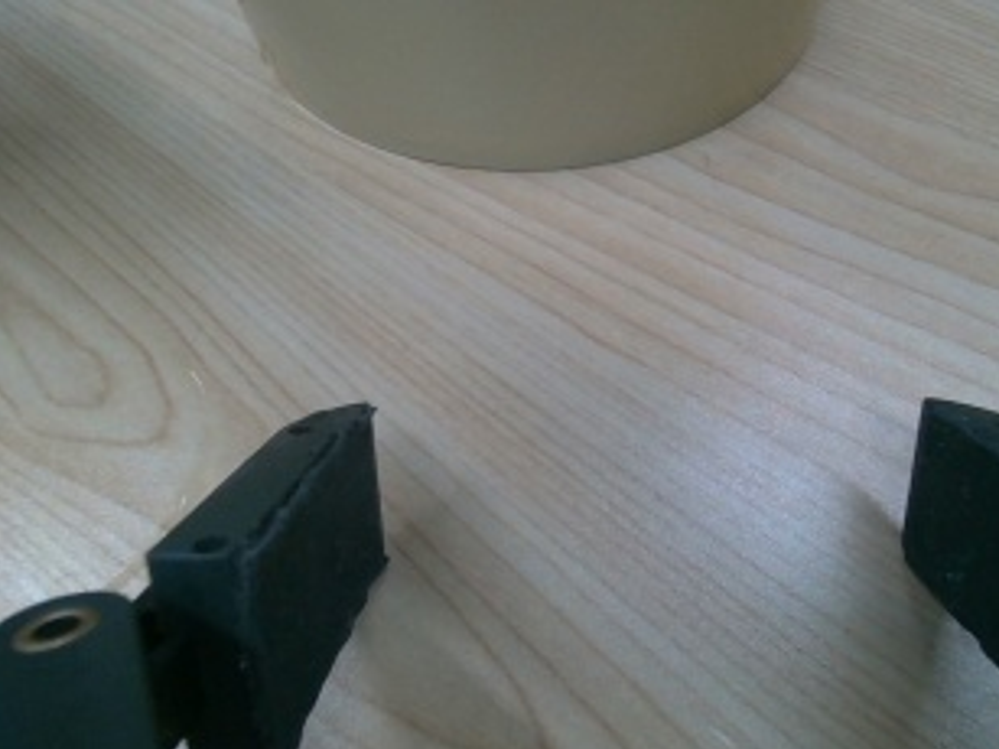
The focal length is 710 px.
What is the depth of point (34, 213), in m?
0.14
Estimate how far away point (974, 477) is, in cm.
7.7
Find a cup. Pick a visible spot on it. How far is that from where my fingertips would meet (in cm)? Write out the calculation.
Where the fingertips would meet: pixel (636, 445), depth: about 11.2 cm
Cup: pixel (522, 86), depth: about 12.2 cm
Ahead = object depth - fingertip depth = 12.2 - 11.2 = 1.0 cm
Right of the fingertips: about -1.9 cm
Down from the fingertips: about -6.2 cm
Straight-line distance = sqrt(ahead^2 + right^2 + down^2) = sqrt(1.0^2 + (-1.9)^2 + (-6.2)^2) = 6.6 cm
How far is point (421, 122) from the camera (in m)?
0.13
